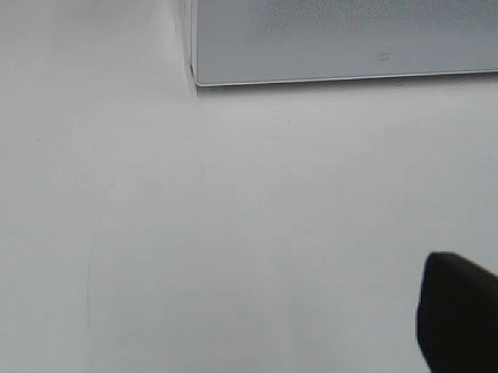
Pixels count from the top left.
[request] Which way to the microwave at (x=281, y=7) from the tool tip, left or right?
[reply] Right, that's it.
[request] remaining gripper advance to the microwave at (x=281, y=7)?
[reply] 0.398 meters more.
